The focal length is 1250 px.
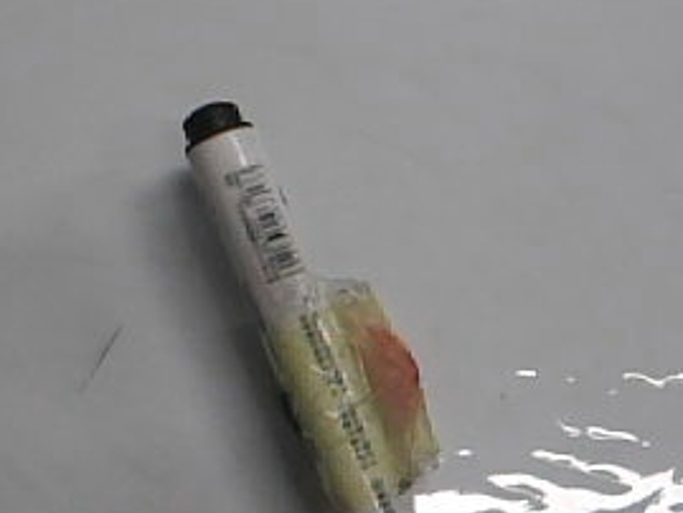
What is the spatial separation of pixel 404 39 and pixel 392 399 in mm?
87

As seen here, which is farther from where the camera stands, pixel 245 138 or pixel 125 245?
pixel 125 245

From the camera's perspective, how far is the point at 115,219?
289mm

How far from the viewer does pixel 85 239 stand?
0.29 m

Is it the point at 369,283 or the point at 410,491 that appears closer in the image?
the point at 410,491

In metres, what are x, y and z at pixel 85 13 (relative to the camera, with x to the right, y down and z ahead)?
(-0.059, -0.056, 0.295)

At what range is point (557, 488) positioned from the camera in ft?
0.94

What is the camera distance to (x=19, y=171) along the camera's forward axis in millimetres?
289

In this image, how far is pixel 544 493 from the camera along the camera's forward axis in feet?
0.94

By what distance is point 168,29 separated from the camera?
0.30 metres

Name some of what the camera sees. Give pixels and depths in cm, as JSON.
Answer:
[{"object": "marker", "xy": [313, 382], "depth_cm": 26.2}]

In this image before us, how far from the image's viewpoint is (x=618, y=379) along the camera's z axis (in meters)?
0.29

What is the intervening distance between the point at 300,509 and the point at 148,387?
1.74 inches

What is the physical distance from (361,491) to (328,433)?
0.55 inches

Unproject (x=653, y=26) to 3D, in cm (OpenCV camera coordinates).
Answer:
(7.6, -5.6, 30.3)

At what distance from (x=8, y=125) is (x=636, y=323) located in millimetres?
152

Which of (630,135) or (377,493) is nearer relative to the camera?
(377,493)

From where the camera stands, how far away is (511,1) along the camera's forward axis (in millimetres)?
302
